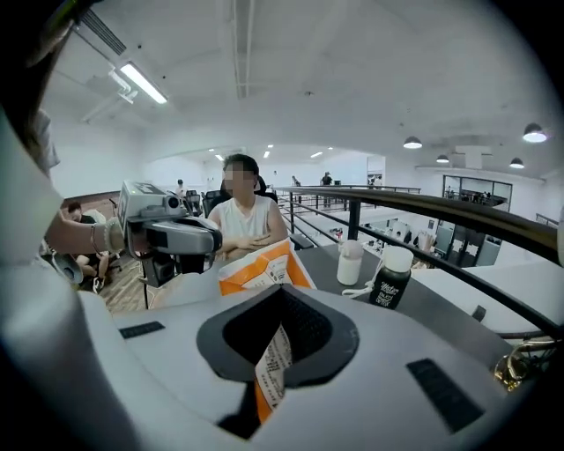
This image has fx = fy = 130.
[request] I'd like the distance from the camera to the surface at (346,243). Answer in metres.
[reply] 0.367 m
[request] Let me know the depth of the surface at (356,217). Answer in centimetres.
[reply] 78.1 cm
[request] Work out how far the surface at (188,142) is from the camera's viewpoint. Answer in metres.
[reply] 2.849 m
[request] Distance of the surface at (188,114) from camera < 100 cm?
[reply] nope
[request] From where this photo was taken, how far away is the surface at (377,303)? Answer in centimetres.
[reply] 26.5 cm
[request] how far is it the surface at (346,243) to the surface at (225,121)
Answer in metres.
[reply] 3.922 m
